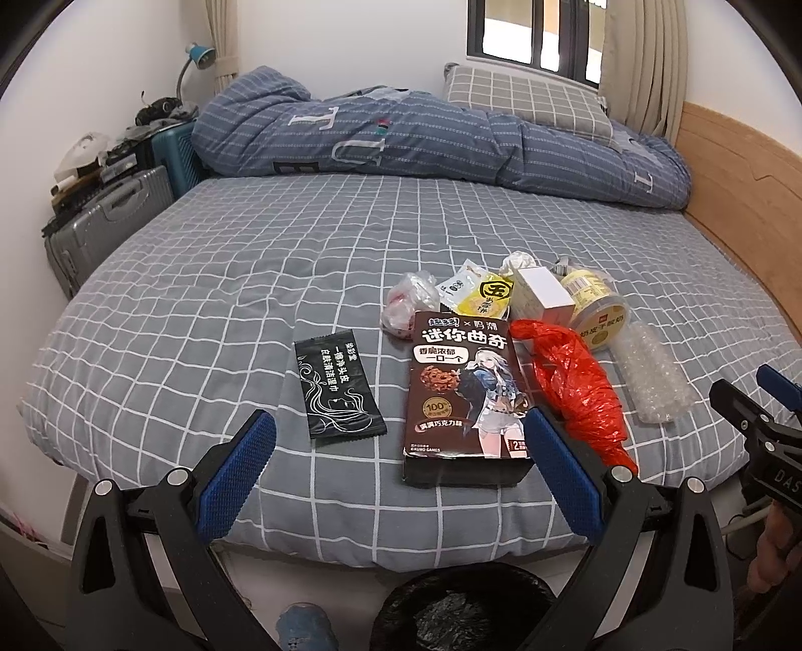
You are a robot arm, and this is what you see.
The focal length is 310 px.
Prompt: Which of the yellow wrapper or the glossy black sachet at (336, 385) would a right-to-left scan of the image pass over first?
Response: the yellow wrapper

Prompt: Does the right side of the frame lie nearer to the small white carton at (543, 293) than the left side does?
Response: yes

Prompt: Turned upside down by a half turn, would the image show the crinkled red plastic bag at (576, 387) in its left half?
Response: yes

